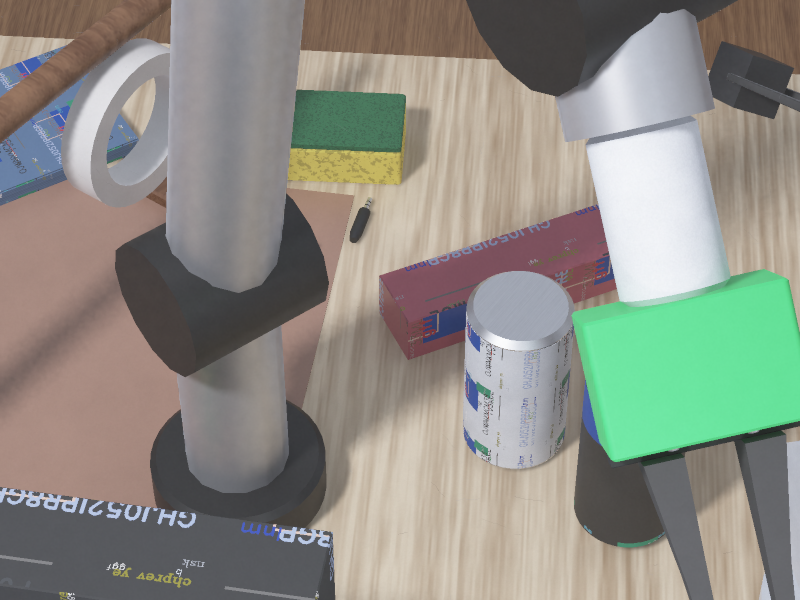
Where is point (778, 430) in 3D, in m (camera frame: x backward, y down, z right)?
(-0.918, 0.055, 0.160)

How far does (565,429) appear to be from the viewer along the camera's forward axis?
1.412m

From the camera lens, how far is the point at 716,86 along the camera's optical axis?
1371mm

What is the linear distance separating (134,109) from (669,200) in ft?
2.617

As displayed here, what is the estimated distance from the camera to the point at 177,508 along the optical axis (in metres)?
1.327

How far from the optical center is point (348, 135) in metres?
1.545

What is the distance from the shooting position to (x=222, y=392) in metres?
1.262

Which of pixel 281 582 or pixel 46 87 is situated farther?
pixel 46 87

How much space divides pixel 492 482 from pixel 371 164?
28.2 cm

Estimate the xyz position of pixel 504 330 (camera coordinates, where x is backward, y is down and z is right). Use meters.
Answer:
(-1.306, 0.018, 0.063)

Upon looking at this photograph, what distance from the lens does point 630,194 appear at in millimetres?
895

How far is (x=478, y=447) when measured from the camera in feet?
4.539

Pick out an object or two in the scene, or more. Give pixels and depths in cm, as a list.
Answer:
- cube (750, 71): 135.0 cm

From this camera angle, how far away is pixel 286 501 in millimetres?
1327

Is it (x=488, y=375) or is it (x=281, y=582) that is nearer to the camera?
(x=281, y=582)

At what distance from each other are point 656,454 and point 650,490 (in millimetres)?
17

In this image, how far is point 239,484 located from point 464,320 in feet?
0.692

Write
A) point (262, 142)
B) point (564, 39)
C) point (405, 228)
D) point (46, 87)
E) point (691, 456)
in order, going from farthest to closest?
point (405, 228), point (691, 456), point (46, 87), point (262, 142), point (564, 39)
